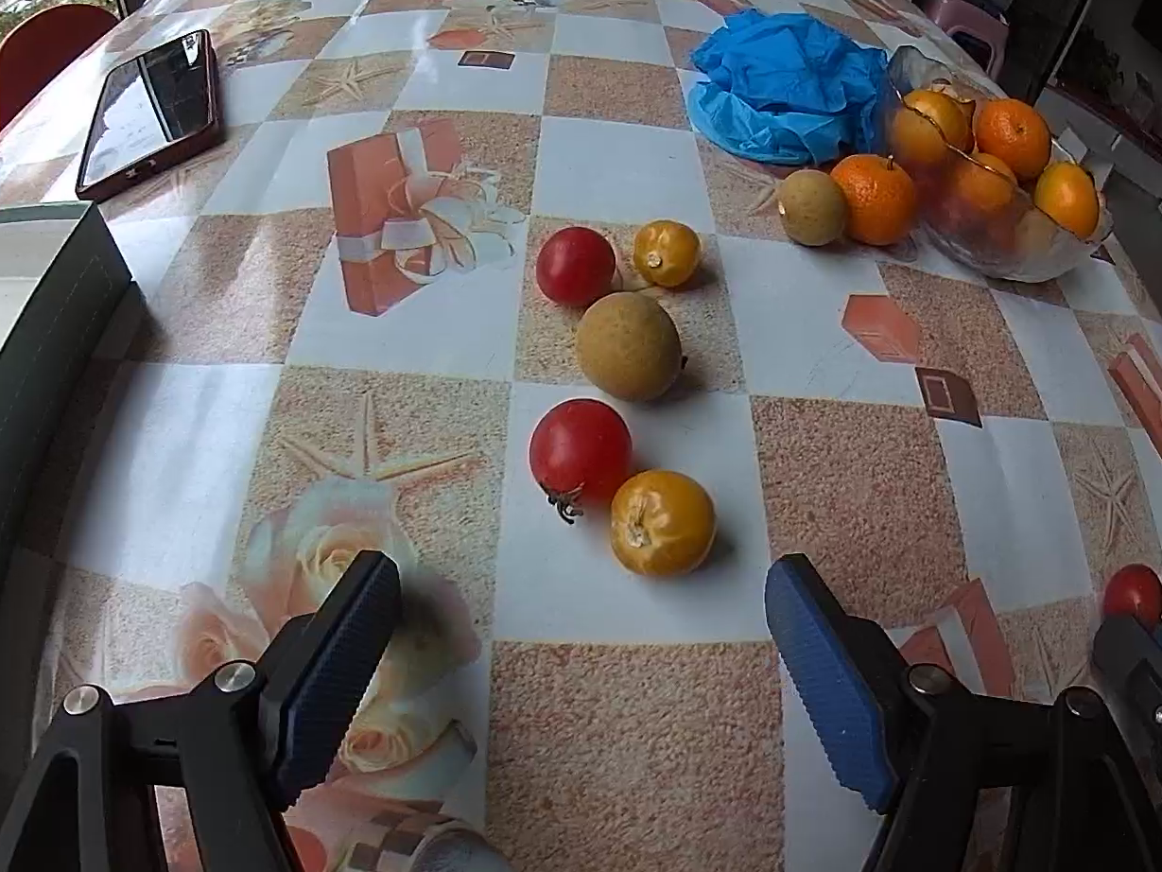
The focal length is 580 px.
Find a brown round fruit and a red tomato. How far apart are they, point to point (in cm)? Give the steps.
Brown round fruit: at (629, 353), depth ≈ 13.3 cm
Red tomato: at (581, 443), depth ≈ 12.2 cm
Difference across the image ≈ 2.3 cm
Depth difference = 13.3 − 12.2 = 1.1 cm
Distance = √(difference across the image² + depth difference²) = √(2.3² + 1.1²) = 2.5 cm
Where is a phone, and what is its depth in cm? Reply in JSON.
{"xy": [156, 118], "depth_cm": 19.9}
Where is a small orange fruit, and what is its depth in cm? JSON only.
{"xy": [881, 195], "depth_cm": 17.8}
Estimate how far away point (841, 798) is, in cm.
10.0
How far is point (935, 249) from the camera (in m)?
0.207
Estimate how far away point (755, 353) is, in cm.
16.4
